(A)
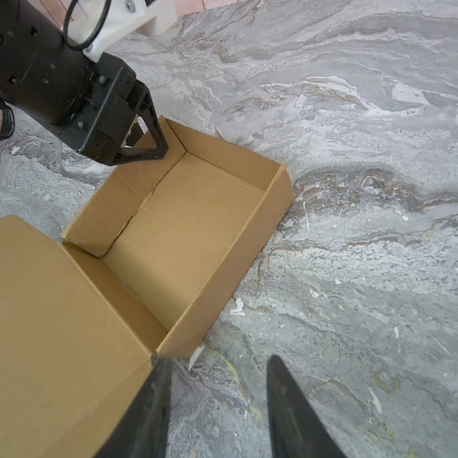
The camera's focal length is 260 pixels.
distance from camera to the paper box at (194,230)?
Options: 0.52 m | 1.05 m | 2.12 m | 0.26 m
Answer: 0.26 m
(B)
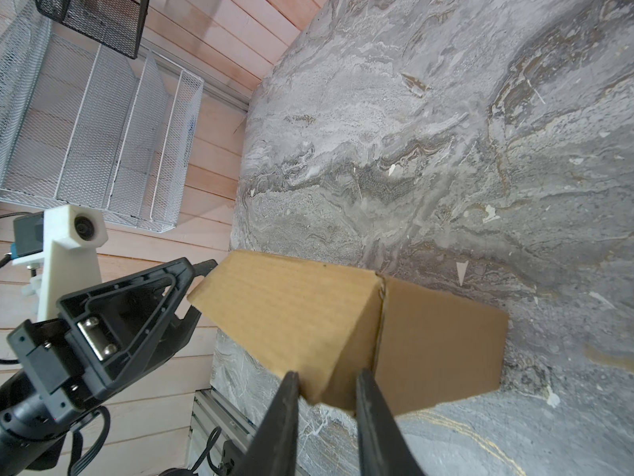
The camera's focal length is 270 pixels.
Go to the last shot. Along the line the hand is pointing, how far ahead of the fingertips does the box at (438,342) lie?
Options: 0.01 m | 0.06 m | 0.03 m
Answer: 0.03 m
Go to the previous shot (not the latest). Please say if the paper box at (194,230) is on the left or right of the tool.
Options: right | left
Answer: left
